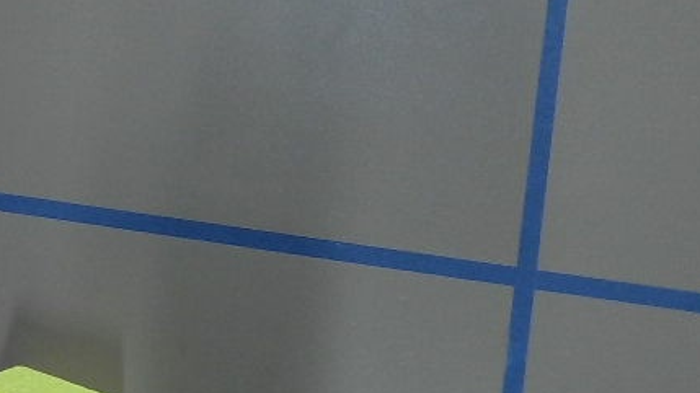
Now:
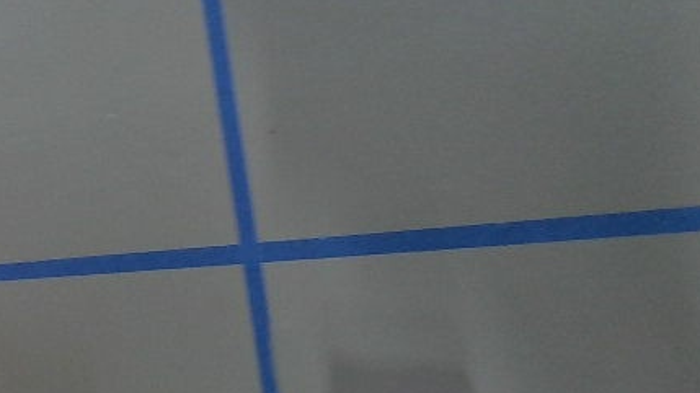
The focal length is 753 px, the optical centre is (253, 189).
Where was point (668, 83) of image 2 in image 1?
[128, 124]
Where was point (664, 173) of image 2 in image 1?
[110, 185]
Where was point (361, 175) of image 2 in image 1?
out of view
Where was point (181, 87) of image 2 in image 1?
out of view
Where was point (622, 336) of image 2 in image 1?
[52, 297]
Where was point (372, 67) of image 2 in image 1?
out of view
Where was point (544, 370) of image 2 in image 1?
out of view
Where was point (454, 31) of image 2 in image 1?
[7, 45]
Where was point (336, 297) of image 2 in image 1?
out of view
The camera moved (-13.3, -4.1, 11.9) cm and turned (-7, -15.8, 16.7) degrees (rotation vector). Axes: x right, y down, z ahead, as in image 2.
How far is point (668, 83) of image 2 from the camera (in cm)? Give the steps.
Same point in image 1: (128, 124)
Lens distortion: small
With the camera's turn undone = (128, 124) rotated by (7, 15.8, -16.7) degrees = (307, 41)
Parallax in x = 307 − 668 = -361 px
Pixels from centre = 307 − 253 = 54 px
Depth = (focal length × move right − pixels from centre × move ahead) / parallax = (753 × (-13.3) − 54 × 11.9) / (-361) = (-10014.9 − 642.6) / (-361) = -10657.5 / (-361) = 29.5 cm
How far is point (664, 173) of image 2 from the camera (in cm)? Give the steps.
Same point in image 1: (110, 185)
Lens distortion: small
With the camera's turn undone = (110, 185) rotated by (7, 15.8, -16.7) degrees = (308, 105)
Parallax in x = 308 − 664 = -356 px
Pixels from centre = 308 − 253 = 55 px
Depth = (focal length × move right − pixels from centre × move ahead) / parallax = (753 × (-13.3) − 55 × 11.9) / (-356) = (-10014.9 − 654.5) / (-356) = -10669.4 / (-356) = 30.0 cm
